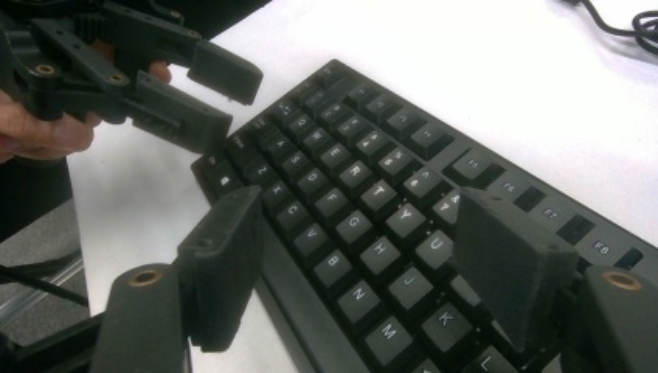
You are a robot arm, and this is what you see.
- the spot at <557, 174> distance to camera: 0.164 m
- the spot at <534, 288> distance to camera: 0.065 m
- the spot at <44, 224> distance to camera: 1.282 m
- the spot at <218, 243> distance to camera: 0.069 m
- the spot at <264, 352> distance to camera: 0.156 m
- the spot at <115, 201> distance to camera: 0.251 m
